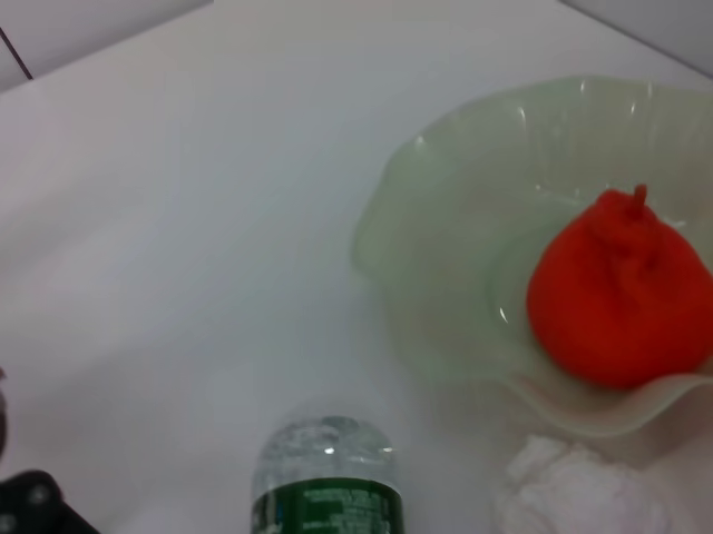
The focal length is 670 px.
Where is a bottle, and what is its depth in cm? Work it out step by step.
Pixel: (325, 473)
Opposite edges: (255, 475), (394, 475)
Size in pixels = 394 − 255 = 139 px
Actual size ≈ 5.5 cm
Depth = focal length × actual size / size in pixels = 670 × 5.5 / 139 = 26.5 cm
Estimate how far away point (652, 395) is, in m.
0.255
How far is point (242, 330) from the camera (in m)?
0.375
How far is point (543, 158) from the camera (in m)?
0.382
